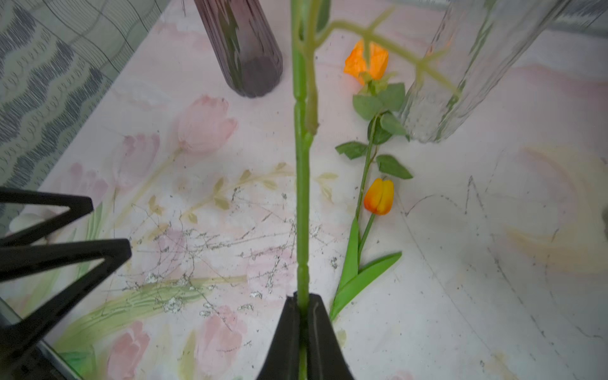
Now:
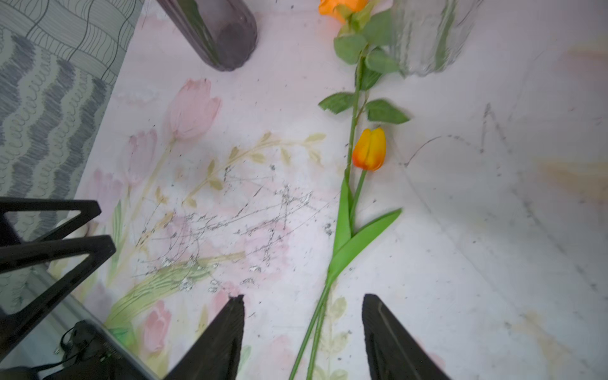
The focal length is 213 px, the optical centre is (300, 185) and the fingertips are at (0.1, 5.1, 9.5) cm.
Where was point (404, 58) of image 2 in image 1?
[412, 127]
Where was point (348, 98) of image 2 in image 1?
[363, 149]
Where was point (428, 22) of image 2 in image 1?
[438, 107]
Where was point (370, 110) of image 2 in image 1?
[381, 163]
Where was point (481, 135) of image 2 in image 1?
[465, 200]
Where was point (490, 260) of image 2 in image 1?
[469, 305]
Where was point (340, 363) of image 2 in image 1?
out of view
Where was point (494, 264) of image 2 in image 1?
[472, 309]
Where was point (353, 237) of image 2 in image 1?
[359, 273]
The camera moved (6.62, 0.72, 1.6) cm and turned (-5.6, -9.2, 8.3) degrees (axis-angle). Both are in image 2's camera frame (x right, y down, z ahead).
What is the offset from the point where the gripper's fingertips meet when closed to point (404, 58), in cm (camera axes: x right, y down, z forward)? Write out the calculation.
Same point in image 1: (412, 127)
Lens distortion: small
With the camera's turn undone = (412, 127) rotated by (5.6, 9.2, -8.3) degrees = (453, 76)
Parallax in x = 453 - 404 = 49 px
Pixels from centre = 453 - 300 = 153 px
Depth = (focal length * move right - pixels from centre * move ahead) / parallax = (213 * 6.62 - 153 * 1.6) / 49 = (1410.06 - 244.8) / 49 = 1165.26 / 49 = 23.8 cm
Right of the camera: about 11.6 cm
Down from the camera: about -13.3 cm
Offset = (right, down, depth) - fingertips = (11.6, -13.3, 23.8) - (0.1, 5.1, 9.5) = (11.5, -18.4, 14.3) cm
Is that point where the fingertips would close? no
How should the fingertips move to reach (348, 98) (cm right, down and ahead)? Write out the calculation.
Same point in image 1: (363, 149)
Lens distortion: small
With the camera's turn undone = (363, 149) rotated by (5.6, 9.2, -8.3) degrees = (396, 112)
Parallax in x = 396 - 348 = 48 px
Pixels from centre = 396 - 300 = 96 px
Depth = (focal length * move right - pixels from centre * move ahead) / parallax = (213 * 6.62 - 96 * 1.6) / 48 = (1410.06 - 153.6) / 48 = 1256.46 / 48 = 26.2 cm
Right of the camera: about 5.9 cm
Down from the camera: about -9.9 cm
Offset = (right, down, depth) - fingertips = (5.9, -9.9, 26.2) - (0.1, 5.1, 9.5) = (5.8, -15.0, 16.7) cm
Is that point where the fingertips would close? no
